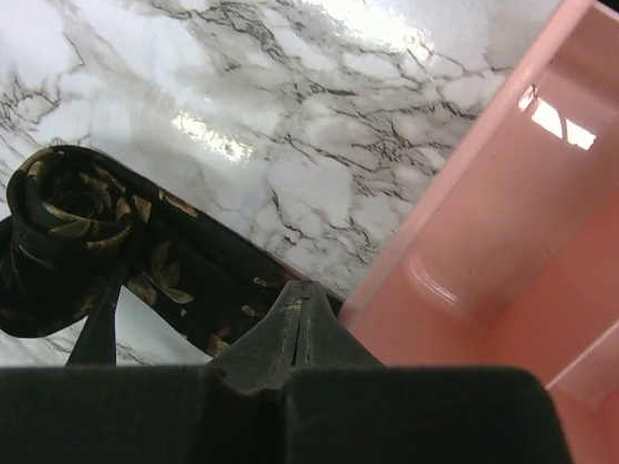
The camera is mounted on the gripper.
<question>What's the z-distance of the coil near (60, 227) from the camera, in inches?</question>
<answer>7.0 inches.</answer>
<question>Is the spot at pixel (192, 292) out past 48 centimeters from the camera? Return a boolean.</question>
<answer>False</answer>
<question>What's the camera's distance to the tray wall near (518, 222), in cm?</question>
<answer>17.7 centimeters.</answer>
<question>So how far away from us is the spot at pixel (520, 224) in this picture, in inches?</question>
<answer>7.0 inches.</answer>
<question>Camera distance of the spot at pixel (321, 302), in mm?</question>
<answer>121 millimeters.</answer>
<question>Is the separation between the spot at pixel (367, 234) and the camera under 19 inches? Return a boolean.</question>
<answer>True</answer>
